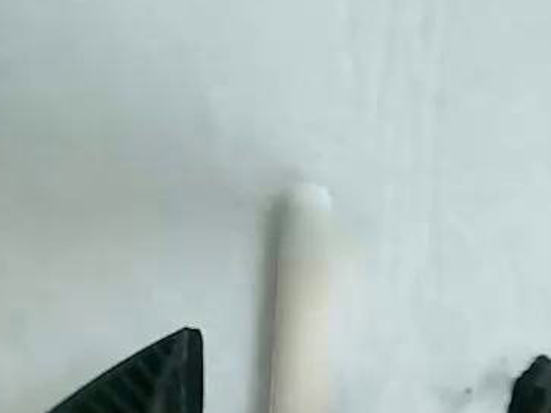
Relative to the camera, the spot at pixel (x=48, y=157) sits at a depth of 17.9 centimetres.
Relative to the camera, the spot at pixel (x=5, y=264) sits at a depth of 18.0 centimetres.
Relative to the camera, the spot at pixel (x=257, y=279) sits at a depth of 18.3 centimetres.
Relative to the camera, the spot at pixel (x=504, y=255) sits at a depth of 18.5 centimetres.
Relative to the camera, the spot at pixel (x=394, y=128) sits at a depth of 18.2 centimetres.
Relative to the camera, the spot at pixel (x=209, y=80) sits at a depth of 17.9 centimetres.
